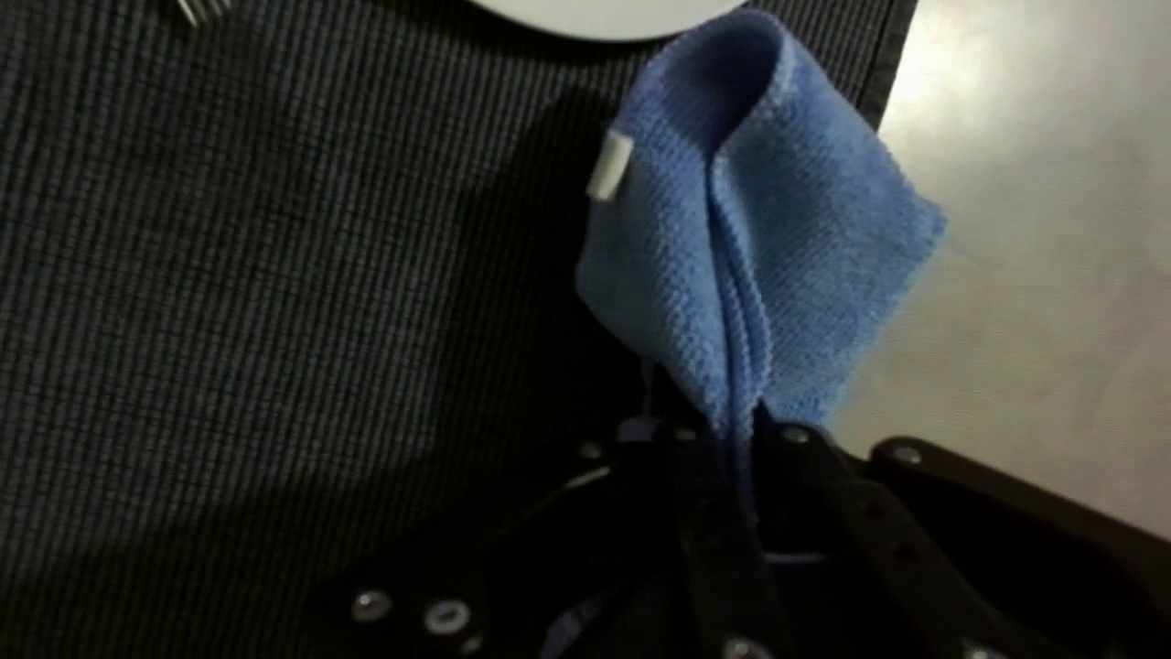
how wide would u say the blue cloth at x=762, y=236 is
Report lengths in mm. 71
If you stretched a string from the blue cloth at x=762, y=236 straight to the dark grey ribbed placemat at x=303, y=340, how long would it be? Report lengths in mm. 109
For this image, determine the depth of the dark grey ribbed placemat at x=303, y=340. Report lengths in mm. 160
